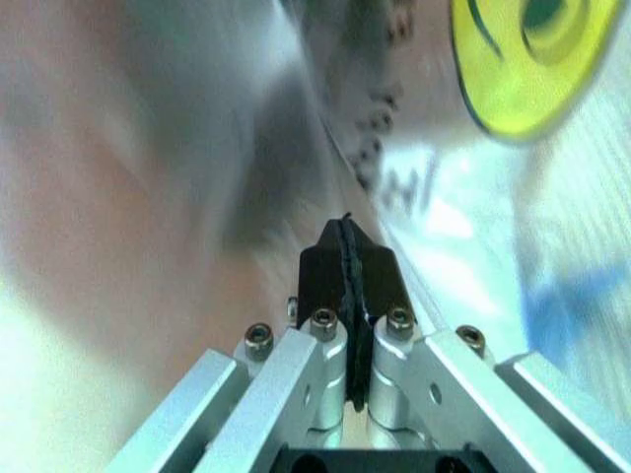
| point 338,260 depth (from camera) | 12cm |
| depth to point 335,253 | 12cm |
